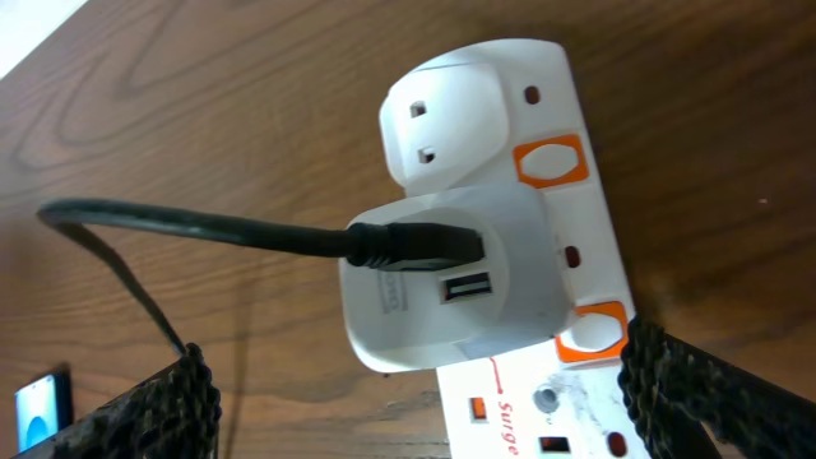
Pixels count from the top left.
**Need the left-right offset of the power strip seen at [482, 125] wrt the fingertips. Use cm.**
right by 2.6 centimeters

**How much up or down, in tool terms, separates the jaws' aim from the charger seen at [431, 319] in cm?**
up by 0.3 centimeters

**In the wrist-mounted camera's frame, is an up or a down shift needed to point at the power strip seen at [482, 125]?**
up

**Along the gripper's forward direction, how far do the fingertips have left to the charger seen at [431, 319] in cm?**
around 1.9 centimeters

**State the lateral offset of the charger seen at [431, 319] with respect to the gripper tips. Use cm.**
right by 0.7 centimeters

